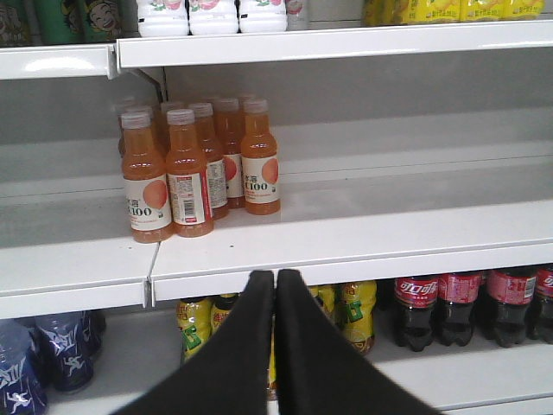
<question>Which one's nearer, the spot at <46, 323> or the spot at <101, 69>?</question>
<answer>The spot at <101, 69>.</answer>
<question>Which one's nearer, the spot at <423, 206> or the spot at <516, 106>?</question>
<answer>The spot at <423, 206>.</answer>
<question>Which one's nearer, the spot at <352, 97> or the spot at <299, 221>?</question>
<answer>The spot at <299, 221>.</answer>
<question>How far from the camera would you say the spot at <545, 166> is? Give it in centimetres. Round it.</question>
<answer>94 cm.</answer>
